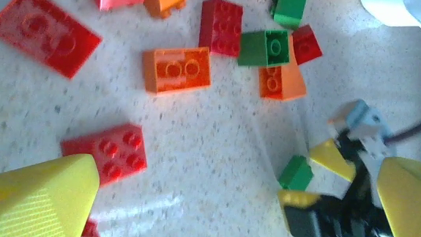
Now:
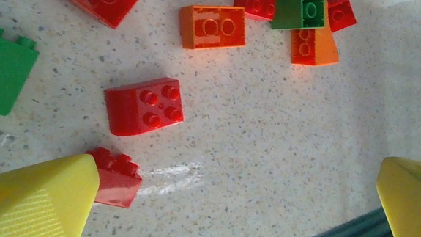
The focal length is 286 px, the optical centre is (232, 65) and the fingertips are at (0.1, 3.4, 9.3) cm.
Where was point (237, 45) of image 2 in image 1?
[202, 86]
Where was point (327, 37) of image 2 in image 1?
[294, 71]
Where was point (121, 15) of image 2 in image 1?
[77, 65]
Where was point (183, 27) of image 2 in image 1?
[146, 71]
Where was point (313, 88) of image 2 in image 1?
[283, 120]
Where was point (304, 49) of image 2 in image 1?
[272, 84]
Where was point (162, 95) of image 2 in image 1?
[123, 143]
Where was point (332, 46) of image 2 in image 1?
[299, 79]
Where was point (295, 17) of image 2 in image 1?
[260, 54]
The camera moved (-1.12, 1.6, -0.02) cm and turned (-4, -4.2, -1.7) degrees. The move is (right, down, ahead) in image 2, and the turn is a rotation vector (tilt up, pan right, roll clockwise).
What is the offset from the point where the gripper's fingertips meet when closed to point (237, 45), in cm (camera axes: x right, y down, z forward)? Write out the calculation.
In image 1: (202, 86)
Lens distortion: small
With the camera's turn undone = (202, 86) rotated by (4, 4.2, 1.7) degrees = (223, 65)
Parallax in y = 65 - 45 = 20 px
Pixels from centre = 65 - 65 = 0 px
Depth = (focal length * move down - pixels from centre * move ahead) / parallax = (286 * 1.6 - 0 * (-0.02)) / 20 = (457.6 - 0) / 20 = 457.6 / 20 = 22.9 cm
Right of the camera = (x - centre x) * depth / focal length = (237 - 232) * 22.9 / 286 = 0.4 cm
Down from the camera = (y - centre y) * depth / focal length = (45 - 65) * 22.9 / 286 = -1.6 cm
From the fingertips = (right, down, depth) - fingertips = (0.4, -1.6, 22.9) - (0.1, 3.4, 9.3) = (0.3, -5.0, 13.6) cm
Between the fingers? no
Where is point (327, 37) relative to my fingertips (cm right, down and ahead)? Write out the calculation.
In image 1: (294, 71)
Lens distortion: small
With the camera's turn undone = (294, 71) rotated by (4, 4.2, 1.7) degrees = (316, 53)
Parallax in y = 53 - 37 = 16 px
Pixels from centre = 53 - 65 = -12 px
Depth = (focal length * move down - pixels from centre * move ahead) / parallax = (286 * 1.6 - (-12) * (-0.02)) / 16 = (457.6 - 0.24) / 16 = 457.36 / 16 = 28.6 cm
Right of the camera = (x - centre x) * depth / focal length = (327 - 232) * 28.6 / 286 = 9.5 cm
Down from the camera = (y - centre y) * depth / focal length = (37 - 65) * 28.6 / 286 = -2.8 cm
From the fingertips = (right, down, depth) - fingertips = (9.5, -2.8, 28.6) - (0.1, 3.4, 9.3) = (9.4, -6.2, 19.3) cm
Between the fingers? no
